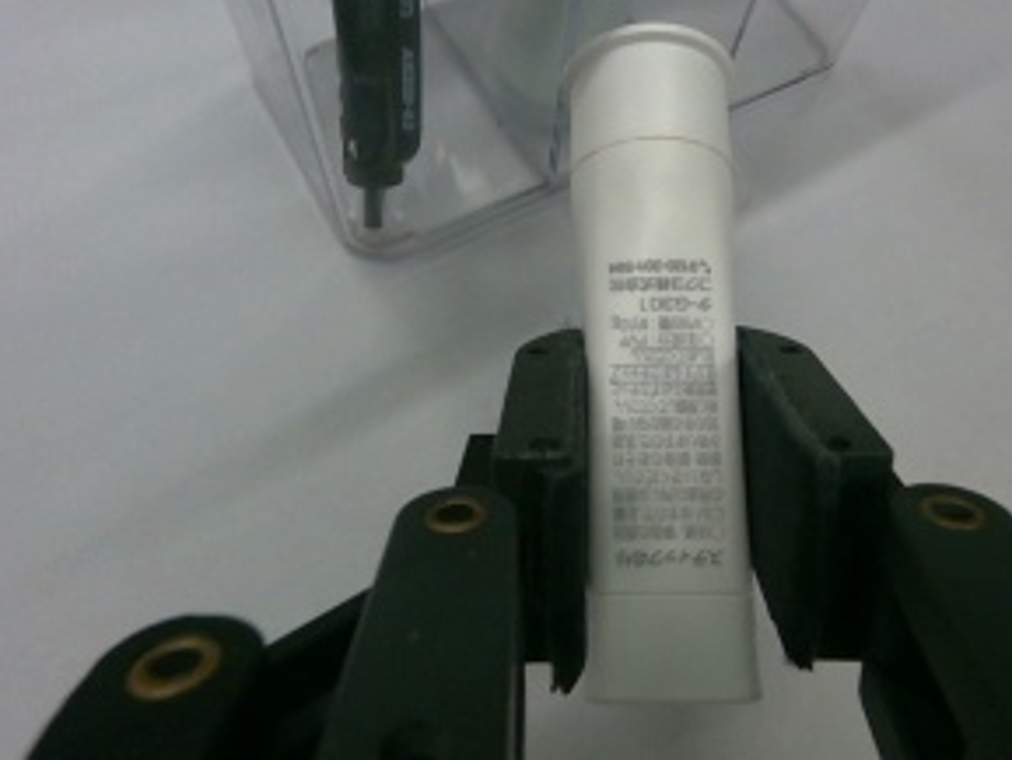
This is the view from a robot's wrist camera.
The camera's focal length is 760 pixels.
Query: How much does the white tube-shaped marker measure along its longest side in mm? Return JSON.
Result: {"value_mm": 74}
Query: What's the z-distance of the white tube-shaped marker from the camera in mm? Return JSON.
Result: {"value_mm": 80}
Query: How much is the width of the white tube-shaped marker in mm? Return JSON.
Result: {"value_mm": 16}
